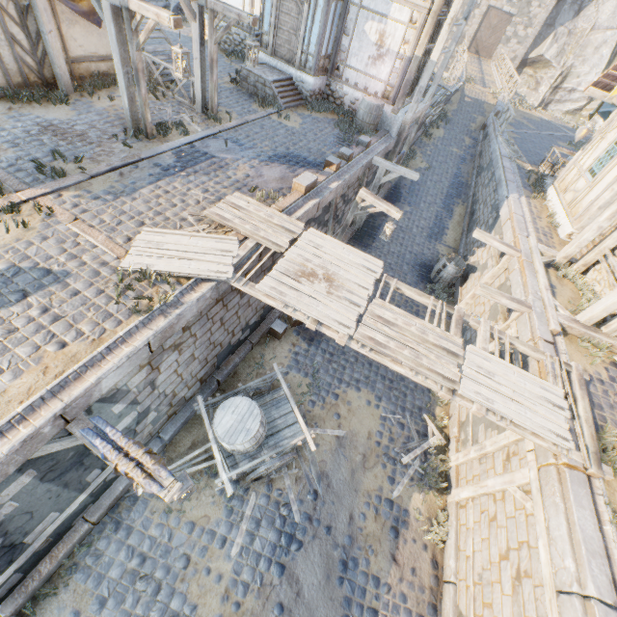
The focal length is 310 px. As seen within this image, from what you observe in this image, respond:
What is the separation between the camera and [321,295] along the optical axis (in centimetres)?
622

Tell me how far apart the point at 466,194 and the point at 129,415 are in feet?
60.6

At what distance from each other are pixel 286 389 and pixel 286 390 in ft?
0.07

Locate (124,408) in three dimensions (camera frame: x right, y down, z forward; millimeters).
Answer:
(-3304, 1795, 5551)

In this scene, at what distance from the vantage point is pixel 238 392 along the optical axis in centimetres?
685

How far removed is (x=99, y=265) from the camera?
575 cm

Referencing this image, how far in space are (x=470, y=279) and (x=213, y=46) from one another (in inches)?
460

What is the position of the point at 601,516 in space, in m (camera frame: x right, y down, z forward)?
(4.64, 3.30, 4.89)

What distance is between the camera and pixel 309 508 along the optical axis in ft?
22.8

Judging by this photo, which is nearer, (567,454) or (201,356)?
(567,454)

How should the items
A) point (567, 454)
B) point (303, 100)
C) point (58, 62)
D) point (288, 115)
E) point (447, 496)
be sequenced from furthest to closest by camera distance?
point (303, 100) → point (288, 115) → point (58, 62) → point (447, 496) → point (567, 454)

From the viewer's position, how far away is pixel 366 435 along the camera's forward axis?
27.2 ft

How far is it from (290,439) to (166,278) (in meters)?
4.29

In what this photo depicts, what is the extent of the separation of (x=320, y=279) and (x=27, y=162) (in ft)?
23.9

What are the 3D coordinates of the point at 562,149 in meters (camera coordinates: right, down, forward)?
(11.80, -7.37, 14.33)

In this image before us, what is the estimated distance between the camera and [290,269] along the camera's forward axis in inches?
255

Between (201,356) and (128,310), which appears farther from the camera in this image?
(201,356)

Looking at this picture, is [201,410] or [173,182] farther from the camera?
[173,182]

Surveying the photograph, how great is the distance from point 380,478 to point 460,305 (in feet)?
22.6

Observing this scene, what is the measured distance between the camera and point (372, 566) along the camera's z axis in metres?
6.54

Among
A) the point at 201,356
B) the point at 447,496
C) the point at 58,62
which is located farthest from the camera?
the point at 58,62

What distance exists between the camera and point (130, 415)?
577cm

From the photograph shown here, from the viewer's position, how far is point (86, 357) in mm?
4660
